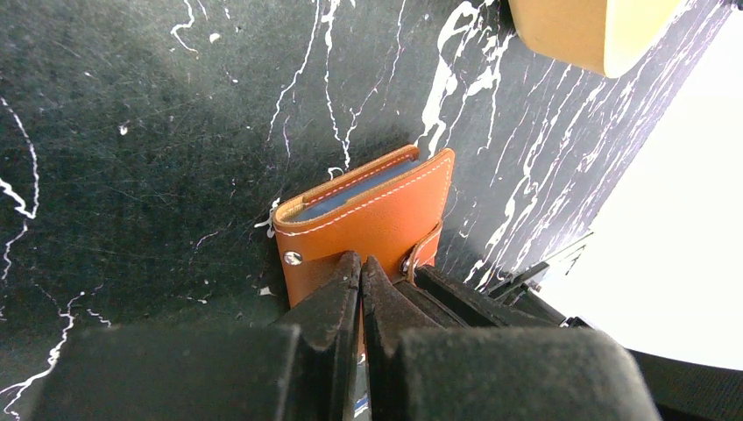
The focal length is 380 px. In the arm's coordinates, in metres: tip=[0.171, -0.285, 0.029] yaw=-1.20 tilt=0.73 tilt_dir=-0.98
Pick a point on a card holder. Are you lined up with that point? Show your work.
Card holder: at (370, 214)
Spot straight below the gripper: (332, 236)
Gap right in the picture ≈ 0.004 m
Gap up in the picture ≈ 0.022 m
Picture right, in the arm's axes = (cos(yaw), sin(yaw)) = (cos(-1.20), sin(-1.20)) = (0.362, -0.932)
Picture up, in the arm's axes = (-sin(yaw), cos(yaw)) = (0.932, 0.362)
Move = gap right · picture right + gap up · picture up = 0.004 · (0.362, -0.932) + 0.022 · (0.932, 0.362) = (0.022, 0.004) m
Goal = tip + move = (0.171, -0.285) + (0.022, 0.004) = (0.193, -0.281) m
Length of the move = √(0.022² + 0.004²) = 0.022 m
Lined up (within 0.02 m)? 0.022 ≥ 0.02, so no
